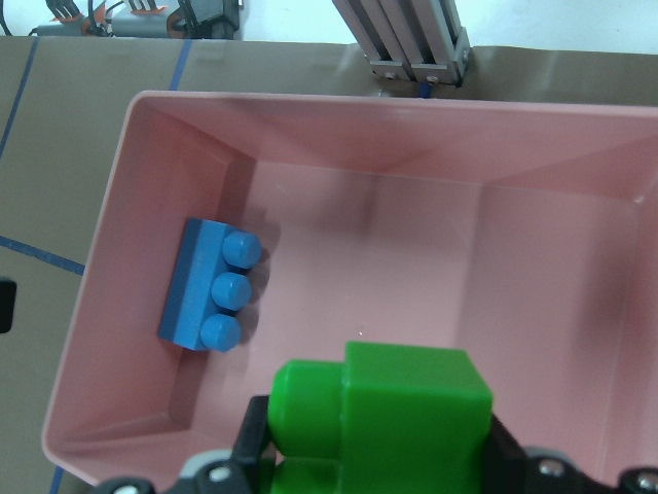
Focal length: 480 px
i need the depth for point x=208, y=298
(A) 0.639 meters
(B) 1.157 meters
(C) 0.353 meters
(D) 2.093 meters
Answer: (C)
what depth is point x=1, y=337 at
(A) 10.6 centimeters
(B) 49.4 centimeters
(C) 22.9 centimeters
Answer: (B)
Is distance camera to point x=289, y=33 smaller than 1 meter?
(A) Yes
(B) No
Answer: (A)
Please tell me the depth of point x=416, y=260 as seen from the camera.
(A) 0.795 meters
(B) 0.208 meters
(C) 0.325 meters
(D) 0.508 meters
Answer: (C)
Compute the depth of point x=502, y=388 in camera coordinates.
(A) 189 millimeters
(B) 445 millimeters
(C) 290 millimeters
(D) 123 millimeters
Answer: (C)
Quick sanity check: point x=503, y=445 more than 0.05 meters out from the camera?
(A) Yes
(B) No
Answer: (A)
